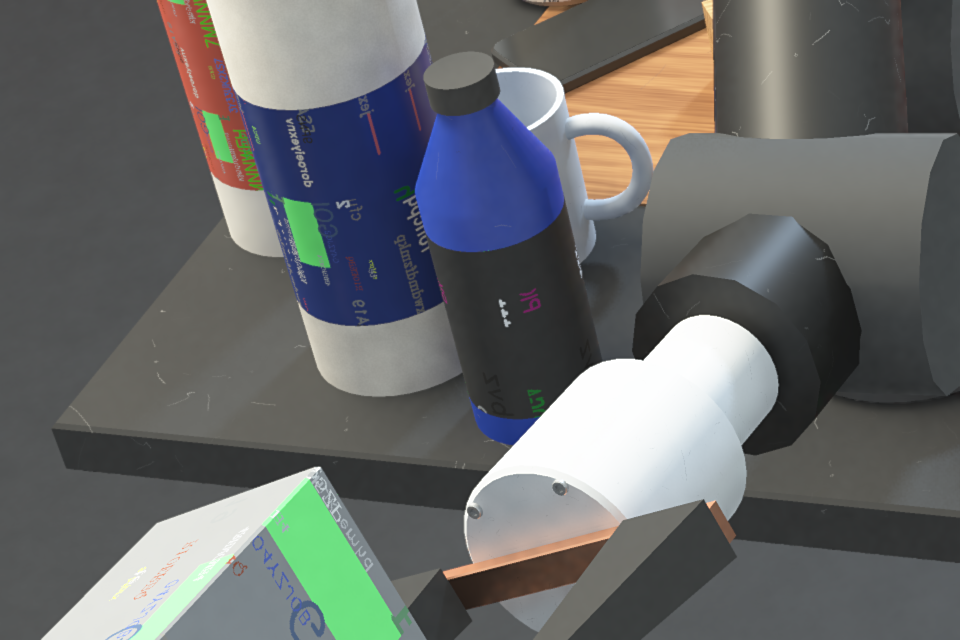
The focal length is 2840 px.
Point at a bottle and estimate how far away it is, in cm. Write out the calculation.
Position in the image: (501, 251)
Opposite edges: (433, 262), (570, 227)
Size in pixels = sqrt((570 - 433)**2 + (262 - 227)**2) = 141 px
Physical size ~ 6.0 cm
Distance from the camera = focal length * physical size / size in pixels = 2840 * 6.0 / 141 = 120.9 cm
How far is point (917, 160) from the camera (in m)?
0.910
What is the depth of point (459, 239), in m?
1.190
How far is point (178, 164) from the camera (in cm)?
346.0
